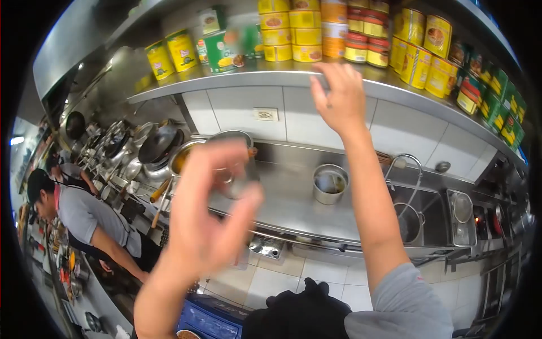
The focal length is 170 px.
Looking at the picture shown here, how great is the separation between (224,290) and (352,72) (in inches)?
65.44

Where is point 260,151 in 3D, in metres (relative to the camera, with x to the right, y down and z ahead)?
(-0.114, -0.177, 1.363)

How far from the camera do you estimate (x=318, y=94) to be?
0.29m

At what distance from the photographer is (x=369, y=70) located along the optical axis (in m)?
0.41

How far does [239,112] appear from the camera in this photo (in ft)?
2.79

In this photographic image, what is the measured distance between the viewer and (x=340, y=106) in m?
0.26

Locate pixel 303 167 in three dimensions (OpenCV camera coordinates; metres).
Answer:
(0.204, -0.048, 1.264)

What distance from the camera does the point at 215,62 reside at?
1.219 feet

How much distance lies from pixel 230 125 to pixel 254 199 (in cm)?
81.1

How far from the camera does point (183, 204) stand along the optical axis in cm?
13.7

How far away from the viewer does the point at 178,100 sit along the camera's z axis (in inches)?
33.70

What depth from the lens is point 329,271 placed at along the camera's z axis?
1273 millimetres

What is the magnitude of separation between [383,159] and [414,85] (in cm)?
48.8

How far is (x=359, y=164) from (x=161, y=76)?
2.768ft

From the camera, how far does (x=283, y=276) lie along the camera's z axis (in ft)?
4.13

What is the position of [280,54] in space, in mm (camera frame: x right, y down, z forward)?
(16, -332, 399)
